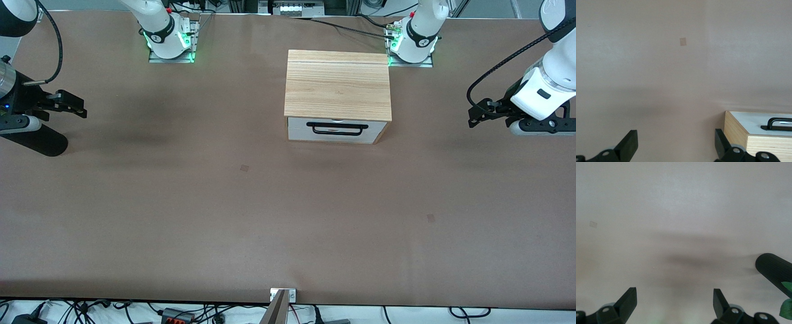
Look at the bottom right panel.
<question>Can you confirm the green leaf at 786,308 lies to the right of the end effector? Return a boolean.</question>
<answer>True</answer>
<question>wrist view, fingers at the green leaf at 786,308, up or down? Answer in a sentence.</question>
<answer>To point right at the green leaf at 786,308, the image-frame shift for the gripper is down.</answer>
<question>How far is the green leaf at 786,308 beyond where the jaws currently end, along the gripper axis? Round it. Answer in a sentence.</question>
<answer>Only counting the approach direction, the green leaf at 786,308 is forward of the fingertip plane by 14 cm.</answer>
